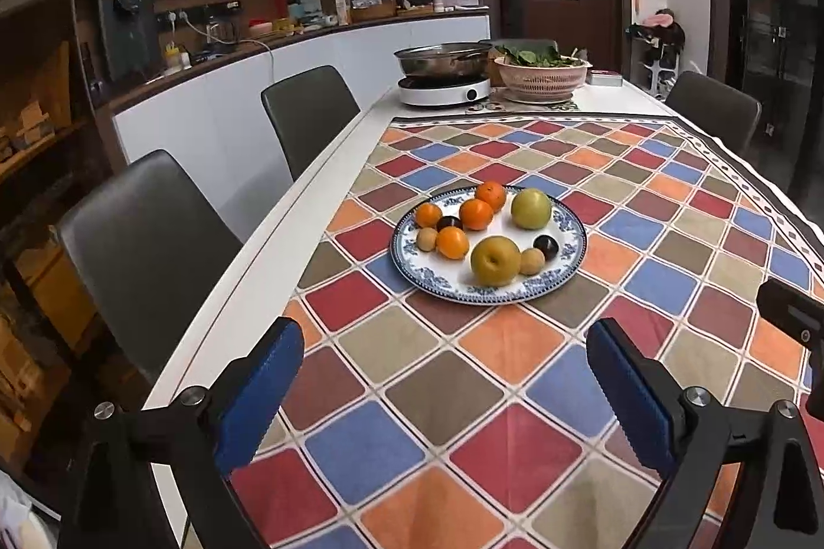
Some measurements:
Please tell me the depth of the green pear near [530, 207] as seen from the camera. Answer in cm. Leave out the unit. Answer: 40.5
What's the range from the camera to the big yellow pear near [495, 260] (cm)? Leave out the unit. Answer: 32.6
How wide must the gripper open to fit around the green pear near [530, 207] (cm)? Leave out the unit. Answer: 4.8
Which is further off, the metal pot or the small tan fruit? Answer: metal pot
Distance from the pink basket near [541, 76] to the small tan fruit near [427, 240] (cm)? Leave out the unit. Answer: 59.7
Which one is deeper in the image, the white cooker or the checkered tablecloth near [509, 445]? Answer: white cooker
